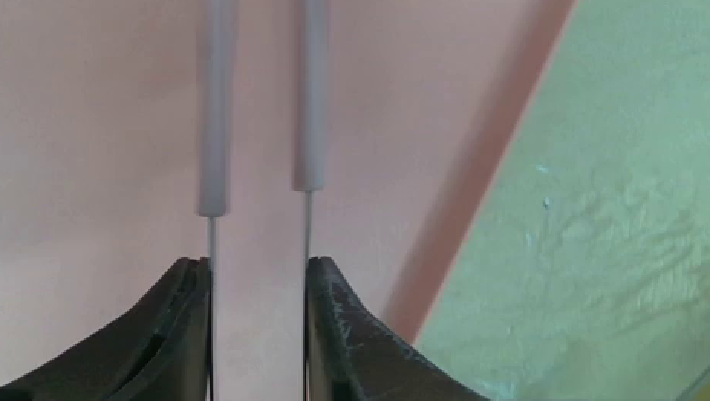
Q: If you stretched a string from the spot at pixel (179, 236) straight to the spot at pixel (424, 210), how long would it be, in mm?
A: Taking depth into account, the spot at pixel (179, 236) and the spot at pixel (424, 210) are 80 millimetres apart.
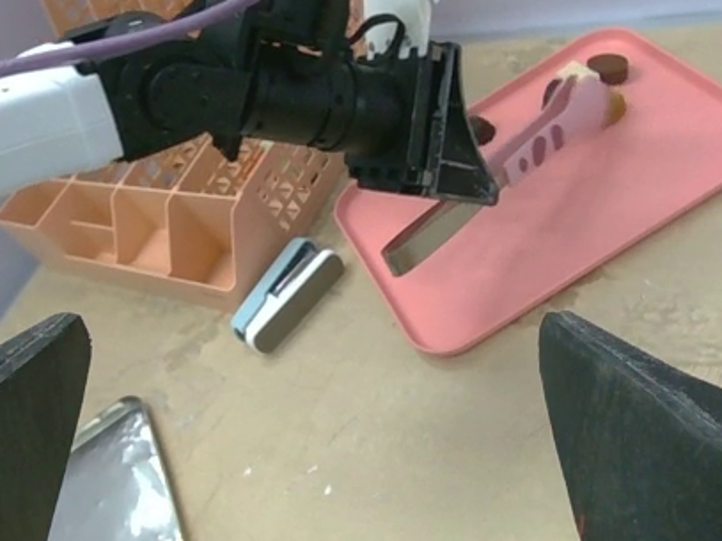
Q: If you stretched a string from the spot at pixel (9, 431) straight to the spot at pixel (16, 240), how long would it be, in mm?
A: Taking depth into account, the spot at pixel (9, 431) and the spot at pixel (16, 240) are 775 millimetres apart.
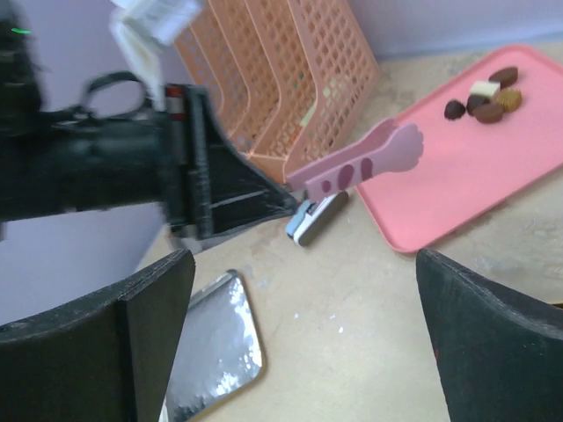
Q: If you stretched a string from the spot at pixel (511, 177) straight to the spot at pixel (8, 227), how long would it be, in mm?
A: Taking depth into account, the spot at pixel (511, 177) and the spot at pixel (8, 227) are 767 millimetres apart.
